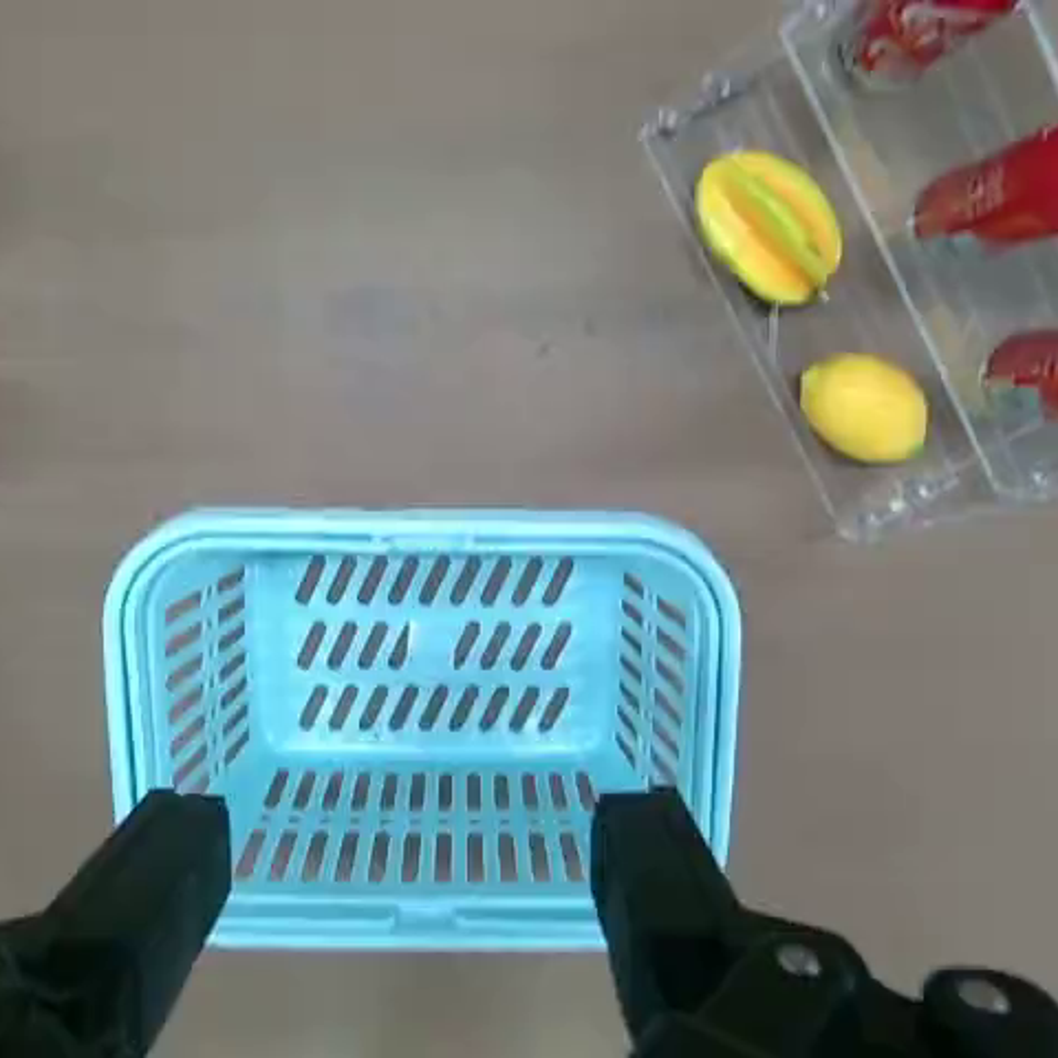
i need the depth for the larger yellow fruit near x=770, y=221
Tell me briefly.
About 51.3 centimeters from the camera.

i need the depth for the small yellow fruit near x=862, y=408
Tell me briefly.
About 54.0 centimeters from the camera.

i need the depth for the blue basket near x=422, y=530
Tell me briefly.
About 42.7 centimeters from the camera.

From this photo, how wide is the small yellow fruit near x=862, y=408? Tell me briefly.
I'd estimate 7.9 centimeters.

